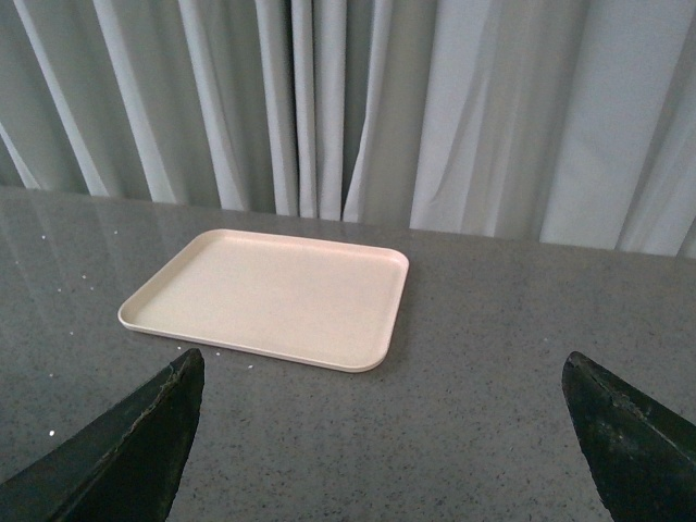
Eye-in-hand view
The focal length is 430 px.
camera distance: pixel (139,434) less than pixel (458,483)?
Yes.
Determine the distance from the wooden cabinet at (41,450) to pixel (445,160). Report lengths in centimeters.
Wooden cabinet not found.
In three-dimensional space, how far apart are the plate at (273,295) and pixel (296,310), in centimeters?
Roughly 4.4 cm.
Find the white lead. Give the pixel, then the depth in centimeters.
Not visible.
